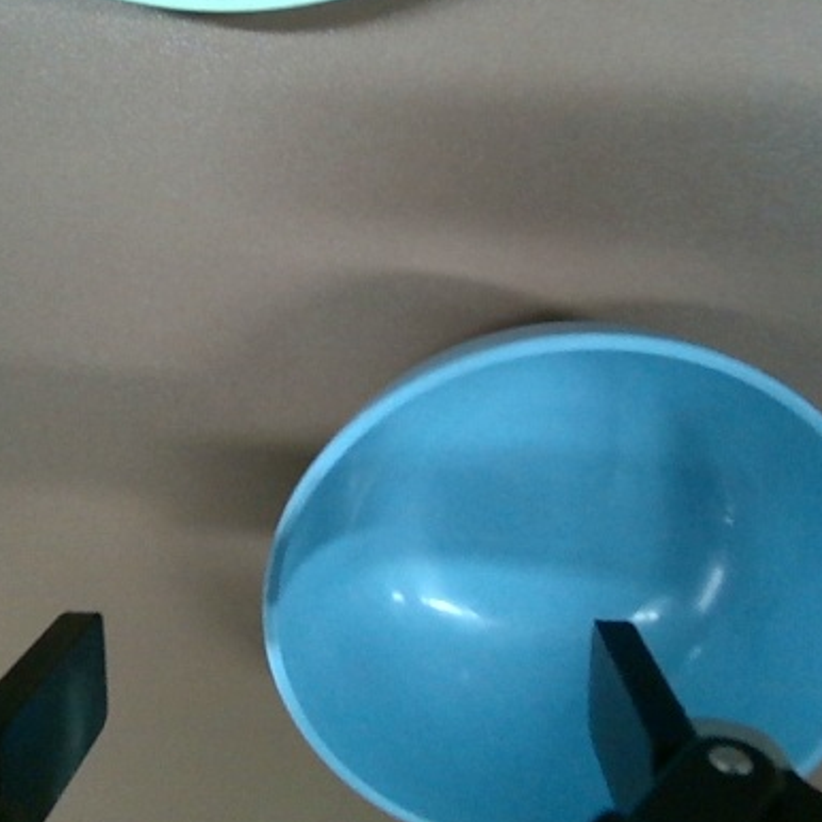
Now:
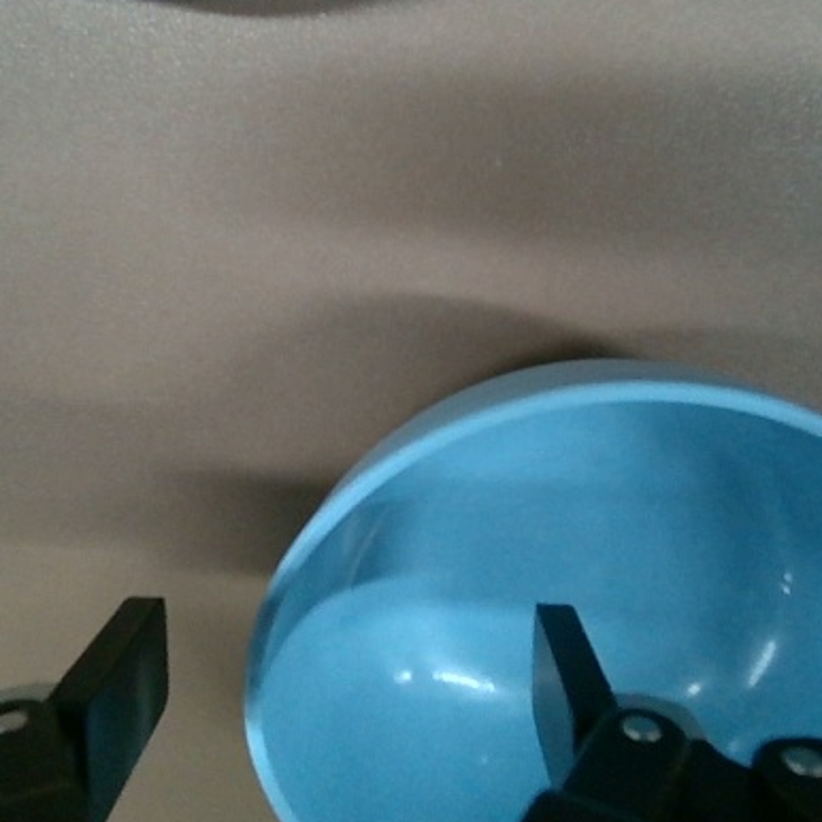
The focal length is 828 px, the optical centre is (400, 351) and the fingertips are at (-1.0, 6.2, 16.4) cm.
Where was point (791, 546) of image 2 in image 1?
[733, 483]
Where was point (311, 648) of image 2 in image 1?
[317, 578]
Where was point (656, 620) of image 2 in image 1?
[620, 558]
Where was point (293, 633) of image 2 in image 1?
[302, 568]
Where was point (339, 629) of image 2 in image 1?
[344, 566]
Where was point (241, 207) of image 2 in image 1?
[259, 195]
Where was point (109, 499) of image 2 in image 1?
[139, 454]
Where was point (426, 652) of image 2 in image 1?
[418, 588]
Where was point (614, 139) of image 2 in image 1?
[580, 138]
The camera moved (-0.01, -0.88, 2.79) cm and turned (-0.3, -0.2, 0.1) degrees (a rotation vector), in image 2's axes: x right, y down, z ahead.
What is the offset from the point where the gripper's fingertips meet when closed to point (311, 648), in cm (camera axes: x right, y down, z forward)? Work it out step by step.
Same point in image 1: (317, 578)
Lens distortion: small
Corrected for the turn = (317, 578) rotated by (0.3, 0.2, -0.1) degrees = (320, 573)
Shift in y = 573 − 648 = -75 px
Pixels from centre = 573 − 351 = 222 px
Depth = (focal length × move down − pixels from centre × move ahead) / shift = (828 × (-0.88) − 222 × 2.79) / (-75) = (-728.64 − 619.38) / (-75) = -1348.02 / (-75) = 18.0 cm
Right of the camera = (x − centre x) × depth / focal length = (311 − 400) × 18.0 / 828 = -1.9 cm
Down from the camera = (y − centre y) × depth / focal length = (648 − 351) × 18.0 / 828 = 6.5 cm
From the fingertips = (right, down, depth) − fingertips = (-1.9, 6.5, 18.0) − (-1.0, 6.2, 16.4) = (-0.9, 0.3, 1.6) cm
Between the fingers? no
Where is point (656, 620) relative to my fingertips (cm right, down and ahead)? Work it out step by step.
Same point in image 1: (620, 558)
Lens distortion: small
Corrected for the turn = (620, 558) rotated by (0.3, 0.2, -0.1) degrees = (623, 553)
Shift in y = 553 − 620 = -67 px
Pixels from centre = 553 − 351 = 202 px
Depth = (focal length × move down − pixels from centre × move ahead) / shift = (828 × (-0.88) − 202 × 2.79) / (-67) = (-728.64 − 563.58) / (-67) = -1292.22 / (-67) = 19.3 cm
Right of the camera = (x − centre x) × depth / focal length = (656 − 400) × 19.3 / 828 = 6.0 cm
Down from the camera = (y − centre y) × depth / focal length = (620 − 351) × 19.3 / 828 = 6.3 cm
From the fingertips = (right, down, depth) − fingertips = (6.0, 6.3, 19.3) − (-1.0, 6.2, 16.4) = (7.0, 0.1, 2.9) cm
Between the fingers? no
